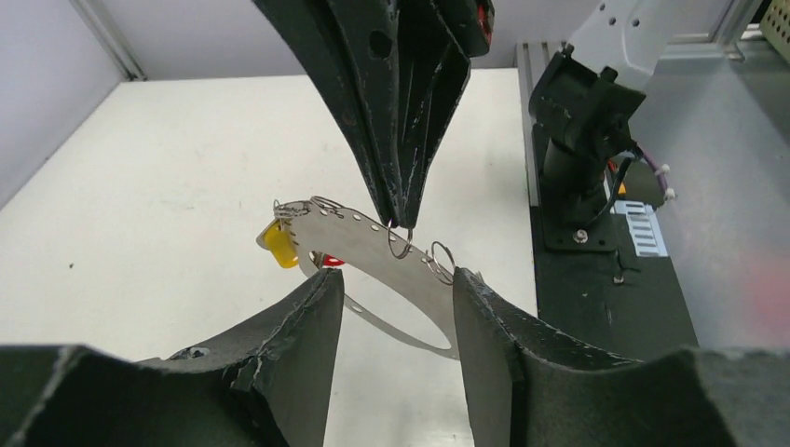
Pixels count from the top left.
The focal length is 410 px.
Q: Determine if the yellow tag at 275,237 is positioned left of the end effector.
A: Yes
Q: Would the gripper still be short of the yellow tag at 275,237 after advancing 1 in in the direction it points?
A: Yes
